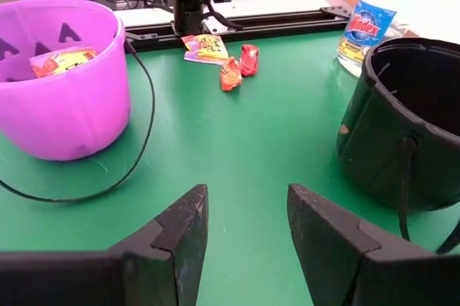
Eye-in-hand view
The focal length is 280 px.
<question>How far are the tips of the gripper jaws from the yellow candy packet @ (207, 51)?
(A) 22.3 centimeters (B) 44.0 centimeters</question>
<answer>(B)</answer>
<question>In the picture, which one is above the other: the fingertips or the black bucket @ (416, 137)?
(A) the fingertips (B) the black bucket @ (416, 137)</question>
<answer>(B)</answer>
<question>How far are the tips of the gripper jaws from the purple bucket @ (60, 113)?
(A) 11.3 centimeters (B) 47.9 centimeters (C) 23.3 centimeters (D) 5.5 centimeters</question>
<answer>(C)</answer>
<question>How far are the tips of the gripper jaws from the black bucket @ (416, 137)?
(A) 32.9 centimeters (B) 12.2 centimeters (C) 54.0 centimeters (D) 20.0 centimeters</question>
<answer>(D)</answer>
